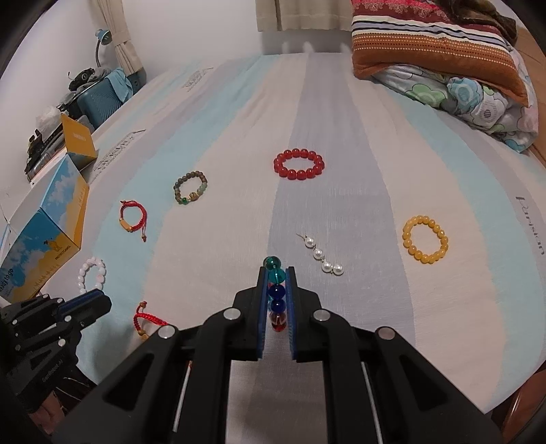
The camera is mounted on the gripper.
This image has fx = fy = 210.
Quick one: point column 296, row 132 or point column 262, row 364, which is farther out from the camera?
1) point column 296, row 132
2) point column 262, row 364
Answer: 1
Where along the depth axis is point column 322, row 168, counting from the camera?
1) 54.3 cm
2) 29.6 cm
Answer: 2
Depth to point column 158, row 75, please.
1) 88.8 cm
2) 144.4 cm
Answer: 1
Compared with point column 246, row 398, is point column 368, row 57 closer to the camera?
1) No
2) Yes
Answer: 1
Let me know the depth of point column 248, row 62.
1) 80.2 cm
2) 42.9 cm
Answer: 1
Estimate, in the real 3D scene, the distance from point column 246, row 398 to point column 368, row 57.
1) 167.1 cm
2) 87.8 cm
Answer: 2
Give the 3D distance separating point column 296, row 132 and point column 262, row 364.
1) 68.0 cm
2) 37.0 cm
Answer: 2
